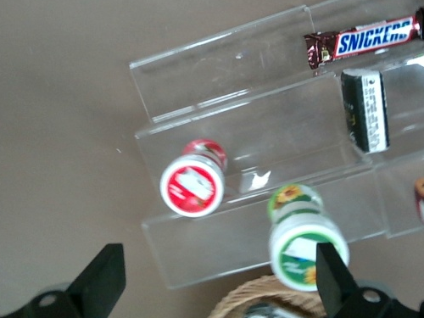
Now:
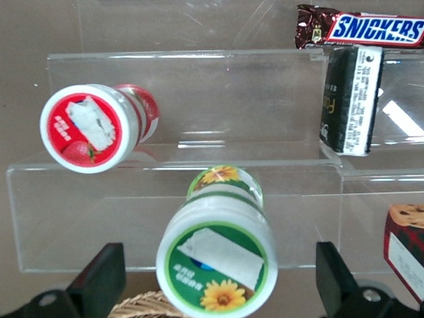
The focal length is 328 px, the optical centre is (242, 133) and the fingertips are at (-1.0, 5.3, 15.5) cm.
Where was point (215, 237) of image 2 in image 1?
[304, 241]
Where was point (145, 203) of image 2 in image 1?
[239, 223]
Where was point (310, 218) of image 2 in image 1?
[359, 204]
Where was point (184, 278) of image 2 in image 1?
[291, 269]
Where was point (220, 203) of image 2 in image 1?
[299, 219]
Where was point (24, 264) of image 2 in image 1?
[169, 284]
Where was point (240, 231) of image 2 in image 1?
[317, 234]
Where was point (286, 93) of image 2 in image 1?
[314, 112]
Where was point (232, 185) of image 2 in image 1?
[300, 200]
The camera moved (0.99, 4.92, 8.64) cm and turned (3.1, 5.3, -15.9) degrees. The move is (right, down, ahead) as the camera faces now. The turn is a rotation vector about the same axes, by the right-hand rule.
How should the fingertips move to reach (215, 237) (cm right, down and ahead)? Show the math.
Match in image 1: (304, 241)
Lens distortion: small
With the camera's turn undone = (304, 241) rotated by (-3.1, -5.3, 15.9) degrees = (240, 269)
Disparity in y = 269 - 237 = 32 px
Pixels from centre = 269 - 133 = 136 px
Depth = (focal length * move down - pixels from centre * move ahead) / disparity = (328 * 4.92 - 136 * 8.64) / 32 = (1613.76 - 1175.04) / 32 = 438.72 / 32 = 13.7 cm
Right of the camera = (x - centre x) * depth / focal length = (215 - 242) * 13.7 / 328 = -1.1 cm
Down from the camera = (y - centre y) * depth / focal length = (237 - 133) * 13.7 / 328 = 4.3 cm
Offset = (right, down, depth) - fingertips = (-1.1, 4.3, 13.7) - (-1.0, 5.3, 15.5) = (-0.1, -1.0, -1.8) cm
Would closing now pinch that exact spot? maybe
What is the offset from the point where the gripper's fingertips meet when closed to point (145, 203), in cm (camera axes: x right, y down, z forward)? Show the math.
Match in image 1: (239, 223)
Lens distortion: small
With the camera's turn undone = (239, 223) rotated by (-3.1, -5.3, 15.9) degrees = (181, 234)
Disparity in x = 181 - 145 = 36 px
Pixels from centre = 181 - 242 = -61 px
Depth = (focal length * move right - pixels from centre * move ahead) / disparity = (328 * 0.99 - (-61) * 8.64) / 36 = (324.72 - (-527.04)) / 36 = 851.76 / 36 = 23.7 cm
Right of the camera = (x - centre x) * depth / focal length = (145 - 242) * 23.7 / 328 = -7.0 cm
Down from the camera = (y - centre y) * depth / focal length = (203 - 133) * 23.7 / 328 = 5.1 cm
Offset = (right, down, depth) - fingertips = (-7.0, 5.1, 23.7) - (-1.0, 5.3, 15.5) = (-6.0, -0.2, 8.2) cm
Would closing now pinch that exact spot? no
